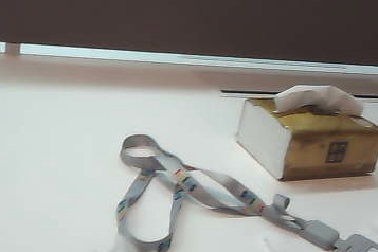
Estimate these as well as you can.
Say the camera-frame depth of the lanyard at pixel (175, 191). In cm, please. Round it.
47 cm.
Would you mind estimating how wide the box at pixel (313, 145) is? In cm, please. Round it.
8 cm.
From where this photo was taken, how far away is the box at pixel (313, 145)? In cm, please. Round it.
53 cm.
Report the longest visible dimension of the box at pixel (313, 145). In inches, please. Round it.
7 in.
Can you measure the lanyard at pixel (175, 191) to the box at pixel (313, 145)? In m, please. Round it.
0.17 m.
